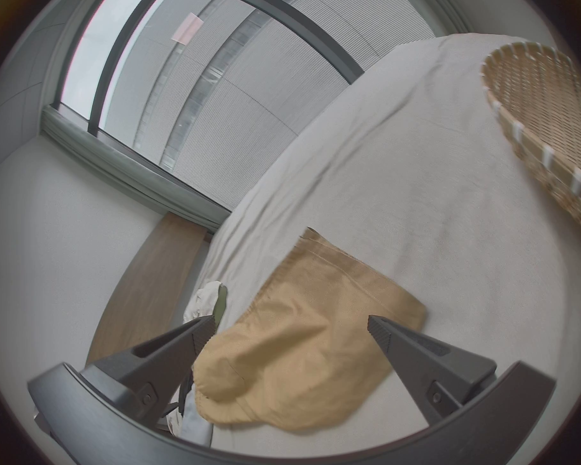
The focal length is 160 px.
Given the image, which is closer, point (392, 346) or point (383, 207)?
point (392, 346)

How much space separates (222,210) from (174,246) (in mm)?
478

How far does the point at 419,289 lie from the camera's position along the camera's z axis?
128 millimetres

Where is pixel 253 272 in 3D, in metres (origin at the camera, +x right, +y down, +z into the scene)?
(-0.101, 0.109, 0.433)

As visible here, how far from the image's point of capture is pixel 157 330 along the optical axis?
26.91 inches

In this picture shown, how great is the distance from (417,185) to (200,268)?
1.395 meters

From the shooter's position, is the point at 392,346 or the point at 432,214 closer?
the point at 392,346

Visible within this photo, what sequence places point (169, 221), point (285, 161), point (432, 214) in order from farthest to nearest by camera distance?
point (169, 221) > point (285, 161) > point (432, 214)

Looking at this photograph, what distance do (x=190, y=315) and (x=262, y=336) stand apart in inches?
18.78

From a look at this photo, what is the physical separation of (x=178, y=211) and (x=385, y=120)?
1451mm

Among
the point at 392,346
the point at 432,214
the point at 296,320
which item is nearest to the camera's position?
the point at 392,346

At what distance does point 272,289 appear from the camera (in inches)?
12.28

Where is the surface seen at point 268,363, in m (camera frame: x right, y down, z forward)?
(-0.034, 0.198, 0.207)

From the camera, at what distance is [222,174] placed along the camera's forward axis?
117.6cm

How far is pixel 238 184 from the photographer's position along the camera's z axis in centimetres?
122.8

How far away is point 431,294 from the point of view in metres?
0.116

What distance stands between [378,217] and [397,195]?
4.2cm

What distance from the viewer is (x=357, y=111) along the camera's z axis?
1.428 ft

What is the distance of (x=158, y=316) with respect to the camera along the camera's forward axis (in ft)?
2.409

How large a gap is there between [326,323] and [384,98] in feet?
1.845

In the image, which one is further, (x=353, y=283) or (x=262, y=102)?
(x=262, y=102)

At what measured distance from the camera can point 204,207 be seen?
1.238 meters

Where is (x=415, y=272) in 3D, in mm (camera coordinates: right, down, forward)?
(126, 39, 139)
